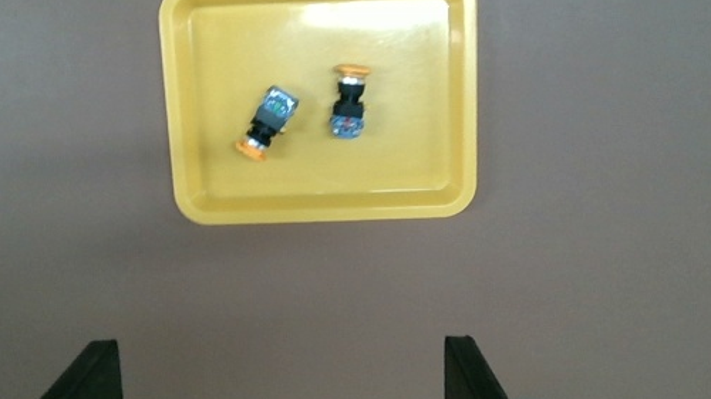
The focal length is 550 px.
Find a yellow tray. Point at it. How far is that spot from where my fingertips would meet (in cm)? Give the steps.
Where the fingertips would meet: pixel (282, 347), depth: about 16.4 cm
Yellow tray: pixel (238, 37), depth: about 60.9 cm
Ahead = object depth - fingertip depth = 60.9 - 16.4 = 44.5 cm
Right of the fingertips: about -7.9 cm
Down from the fingertips: about -18.1 cm
Straight-line distance = sqrt(ahead^2 + right^2 + down^2) = sqrt(44.5^2 + (-7.9)^2 + (-18.1)^2) = 48.7 cm
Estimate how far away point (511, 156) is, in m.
0.61
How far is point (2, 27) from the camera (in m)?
0.62
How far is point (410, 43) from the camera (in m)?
0.60
